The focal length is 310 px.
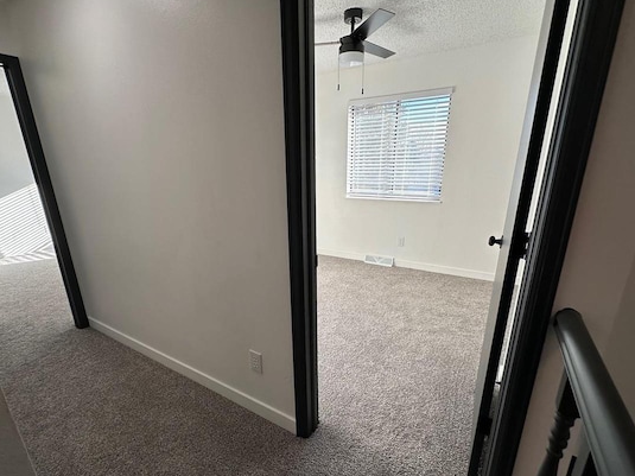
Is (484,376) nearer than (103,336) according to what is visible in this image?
Yes

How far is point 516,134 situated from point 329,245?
8.44 feet

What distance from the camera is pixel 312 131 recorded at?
1.21m

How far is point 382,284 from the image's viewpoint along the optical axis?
11.5ft

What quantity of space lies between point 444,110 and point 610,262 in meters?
3.16

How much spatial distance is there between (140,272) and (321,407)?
144 cm

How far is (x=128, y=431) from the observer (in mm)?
1530

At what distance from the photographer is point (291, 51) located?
1082mm

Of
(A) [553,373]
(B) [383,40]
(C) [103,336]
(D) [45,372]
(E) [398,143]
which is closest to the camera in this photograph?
(A) [553,373]

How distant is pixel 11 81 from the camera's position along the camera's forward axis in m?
2.05

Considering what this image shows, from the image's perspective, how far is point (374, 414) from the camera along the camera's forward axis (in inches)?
66.4

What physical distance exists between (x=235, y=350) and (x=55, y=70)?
81.2 inches

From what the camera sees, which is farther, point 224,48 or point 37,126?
point 37,126

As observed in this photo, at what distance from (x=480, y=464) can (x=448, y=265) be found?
2686 millimetres

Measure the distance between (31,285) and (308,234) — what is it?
4.24 metres

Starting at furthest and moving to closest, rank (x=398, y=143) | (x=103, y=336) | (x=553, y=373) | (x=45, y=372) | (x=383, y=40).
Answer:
(x=398, y=143) > (x=383, y=40) > (x=103, y=336) > (x=45, y=372) > (x=553, y=373)

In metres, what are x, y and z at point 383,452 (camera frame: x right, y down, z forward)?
(0.32, 1.04, 1.45)

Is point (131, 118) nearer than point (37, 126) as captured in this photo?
Yes

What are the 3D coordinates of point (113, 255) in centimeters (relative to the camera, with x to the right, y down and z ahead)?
(-145, 13, 211)

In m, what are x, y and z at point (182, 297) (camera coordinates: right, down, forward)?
(-0.82, 0.36, 1.80)

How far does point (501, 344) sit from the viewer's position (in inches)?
46.8

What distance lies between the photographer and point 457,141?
3537 mm

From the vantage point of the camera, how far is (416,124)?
3.74 meters
